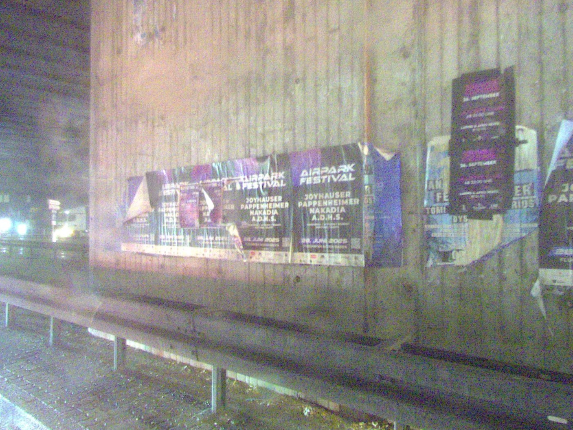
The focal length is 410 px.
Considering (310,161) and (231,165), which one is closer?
(310,161)

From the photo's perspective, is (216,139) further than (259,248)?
Yes

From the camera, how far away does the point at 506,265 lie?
7.57 feet

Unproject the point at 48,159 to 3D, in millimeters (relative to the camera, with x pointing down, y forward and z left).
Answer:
(-2796, 20232, 12375)

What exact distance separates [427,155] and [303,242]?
1.03m

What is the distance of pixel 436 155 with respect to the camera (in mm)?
2577

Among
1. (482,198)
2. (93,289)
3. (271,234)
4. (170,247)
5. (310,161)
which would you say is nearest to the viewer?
(482,198)

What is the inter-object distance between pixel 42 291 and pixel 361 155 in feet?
25.8

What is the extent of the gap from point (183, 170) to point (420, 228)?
2.21 m

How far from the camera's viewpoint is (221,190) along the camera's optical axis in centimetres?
358

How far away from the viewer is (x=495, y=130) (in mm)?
2401

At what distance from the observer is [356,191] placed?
2.84 m

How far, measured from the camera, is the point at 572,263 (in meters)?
2.17

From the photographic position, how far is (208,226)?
12.2ft

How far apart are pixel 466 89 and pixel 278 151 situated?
135 cm

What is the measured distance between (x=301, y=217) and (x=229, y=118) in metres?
1.15

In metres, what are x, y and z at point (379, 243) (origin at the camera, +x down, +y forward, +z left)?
(0.18, 2.77, -0.61)

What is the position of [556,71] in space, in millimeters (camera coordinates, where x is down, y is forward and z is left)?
(-728, 2242, -1396)

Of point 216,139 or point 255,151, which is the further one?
point 216,139

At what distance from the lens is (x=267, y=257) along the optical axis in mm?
3273

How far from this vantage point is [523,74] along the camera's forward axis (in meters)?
2.32

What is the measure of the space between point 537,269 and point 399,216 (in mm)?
817

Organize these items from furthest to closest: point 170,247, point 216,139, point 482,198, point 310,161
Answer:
point 170,247, point 216,139, point 310,161, point 482,198
